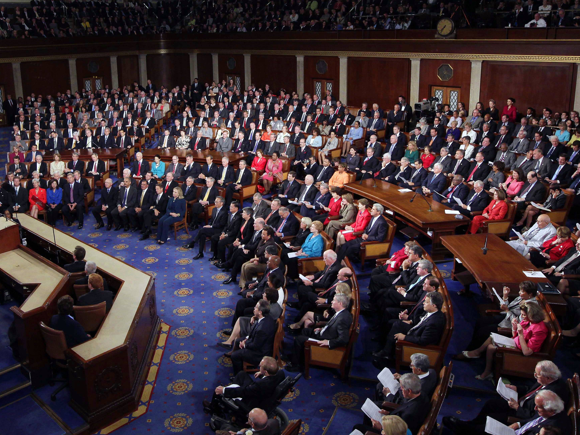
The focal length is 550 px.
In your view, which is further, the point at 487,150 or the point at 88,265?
the point at 487,150

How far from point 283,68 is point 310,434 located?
1786 cm

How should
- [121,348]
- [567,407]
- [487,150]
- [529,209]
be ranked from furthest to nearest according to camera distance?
1. [487,150]
2. [529,209]
3. [121,348]
4. [567,407]

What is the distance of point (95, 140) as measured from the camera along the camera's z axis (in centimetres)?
1513

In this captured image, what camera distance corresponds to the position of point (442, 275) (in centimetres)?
865

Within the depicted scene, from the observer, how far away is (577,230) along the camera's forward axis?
8.19 m

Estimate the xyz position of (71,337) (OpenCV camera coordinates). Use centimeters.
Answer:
(-227, 125, 576)

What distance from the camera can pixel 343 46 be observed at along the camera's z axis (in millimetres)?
18840

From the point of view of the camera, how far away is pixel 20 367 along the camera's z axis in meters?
6.16

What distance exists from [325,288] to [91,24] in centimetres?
2059

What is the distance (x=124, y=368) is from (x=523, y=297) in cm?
427

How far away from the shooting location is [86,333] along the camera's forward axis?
595 centimetres

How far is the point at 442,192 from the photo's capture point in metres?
10.4

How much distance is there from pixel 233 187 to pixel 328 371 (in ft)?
19.6

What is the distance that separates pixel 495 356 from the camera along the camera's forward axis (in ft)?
18.9

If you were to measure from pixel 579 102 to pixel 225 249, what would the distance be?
32.7 feet

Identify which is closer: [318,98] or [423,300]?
[423,300]

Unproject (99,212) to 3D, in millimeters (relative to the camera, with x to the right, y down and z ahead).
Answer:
(-3871, -96, 11265)

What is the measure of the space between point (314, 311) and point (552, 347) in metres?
2.86

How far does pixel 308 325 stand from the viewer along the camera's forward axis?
6.54 meters

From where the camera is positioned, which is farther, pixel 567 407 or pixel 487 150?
pixel 487 150

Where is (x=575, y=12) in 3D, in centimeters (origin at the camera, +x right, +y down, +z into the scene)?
(695, -500, 1346)

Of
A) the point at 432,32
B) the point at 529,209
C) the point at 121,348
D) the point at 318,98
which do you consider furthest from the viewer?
the point at 318,98
